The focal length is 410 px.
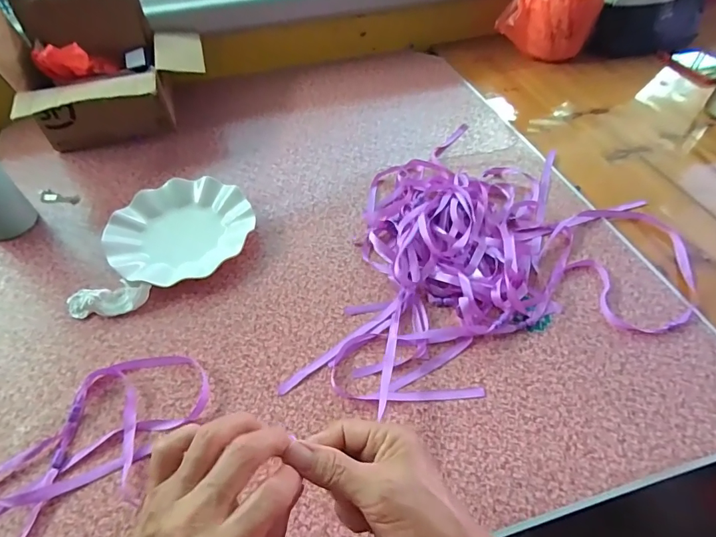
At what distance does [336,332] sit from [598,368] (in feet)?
0.893

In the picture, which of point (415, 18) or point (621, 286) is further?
point (415, 18)

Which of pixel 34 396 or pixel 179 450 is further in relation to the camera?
pixel 34 396

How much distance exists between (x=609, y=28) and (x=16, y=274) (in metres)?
1.083

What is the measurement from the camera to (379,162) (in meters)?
0.634

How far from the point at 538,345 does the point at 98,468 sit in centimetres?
45.0

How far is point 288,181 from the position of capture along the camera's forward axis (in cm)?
60.3

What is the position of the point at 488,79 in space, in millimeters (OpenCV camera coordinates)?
(252, -369, 809)

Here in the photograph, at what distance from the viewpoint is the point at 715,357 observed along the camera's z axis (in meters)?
0.441

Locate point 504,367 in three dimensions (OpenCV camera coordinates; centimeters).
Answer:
(15.1, 10.2, 42.9)

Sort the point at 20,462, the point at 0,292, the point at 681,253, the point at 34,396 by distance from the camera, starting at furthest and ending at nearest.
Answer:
the point at 681,253 > the point at 0,292 > the point at 34,396 > the point at 20,462

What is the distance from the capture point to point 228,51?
2.484 ft

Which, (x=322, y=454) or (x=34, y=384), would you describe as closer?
(x=322, y=454)

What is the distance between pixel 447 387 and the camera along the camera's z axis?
0.414 meters

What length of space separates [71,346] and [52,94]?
0.372 meters

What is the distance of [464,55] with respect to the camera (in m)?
0.872

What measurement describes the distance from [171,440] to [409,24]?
86.3 cm

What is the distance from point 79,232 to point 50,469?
0.309m

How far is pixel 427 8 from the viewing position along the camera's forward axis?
808 mm

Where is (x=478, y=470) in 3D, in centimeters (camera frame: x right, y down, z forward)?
(10.6, 17.9, 36.7)

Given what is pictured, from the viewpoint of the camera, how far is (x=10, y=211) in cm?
50.6

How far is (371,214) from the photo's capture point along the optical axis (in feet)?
1.825

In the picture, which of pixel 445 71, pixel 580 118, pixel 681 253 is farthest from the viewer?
pixel 445 71
